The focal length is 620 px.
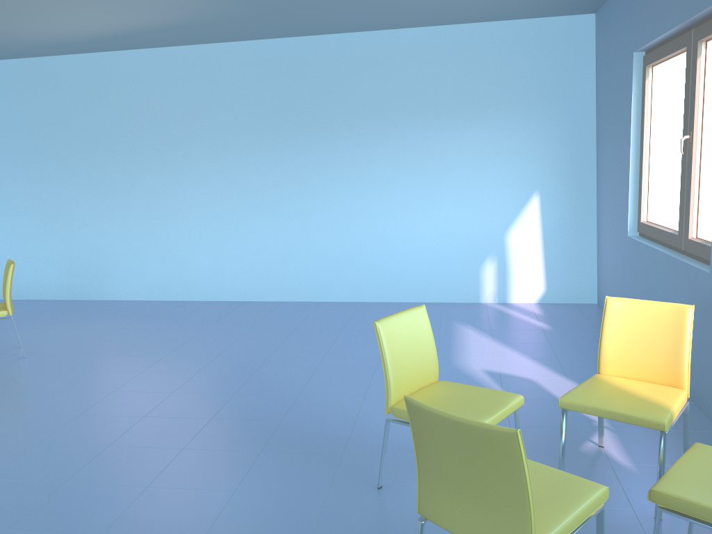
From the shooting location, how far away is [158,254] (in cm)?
626

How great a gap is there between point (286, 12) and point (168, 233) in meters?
2.53

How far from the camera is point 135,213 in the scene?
6.24 meters

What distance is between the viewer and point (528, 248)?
5.51m

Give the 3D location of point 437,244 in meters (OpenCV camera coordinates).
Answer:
(0.74, -0.21, 5.65)

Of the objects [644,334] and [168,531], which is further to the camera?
[644,334]

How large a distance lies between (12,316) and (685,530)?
5863mm

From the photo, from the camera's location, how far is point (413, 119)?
5.63 metres

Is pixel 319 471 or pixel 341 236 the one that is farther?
pixel 341 236

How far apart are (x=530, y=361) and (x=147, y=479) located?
244 cm

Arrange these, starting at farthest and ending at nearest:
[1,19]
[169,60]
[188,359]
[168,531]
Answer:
[169,60], [1,19], [188,359], [168,531]

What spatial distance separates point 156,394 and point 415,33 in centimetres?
387

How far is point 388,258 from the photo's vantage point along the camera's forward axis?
576cm

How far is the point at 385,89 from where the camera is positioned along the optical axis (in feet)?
18.6

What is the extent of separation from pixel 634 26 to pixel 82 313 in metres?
5.25

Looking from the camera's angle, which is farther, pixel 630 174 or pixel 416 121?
pixel 416 121

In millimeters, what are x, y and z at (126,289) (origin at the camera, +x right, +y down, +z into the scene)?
(-2384, 235, 6415)

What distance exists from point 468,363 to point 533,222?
2.01 meters

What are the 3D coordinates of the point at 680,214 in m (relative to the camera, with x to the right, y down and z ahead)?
(1.86, -0.30, 3.53)

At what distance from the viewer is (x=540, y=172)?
18.0ft

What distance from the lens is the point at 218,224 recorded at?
6.07 metres

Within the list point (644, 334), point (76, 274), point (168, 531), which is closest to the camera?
point (168, 531)

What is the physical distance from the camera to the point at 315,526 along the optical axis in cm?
227
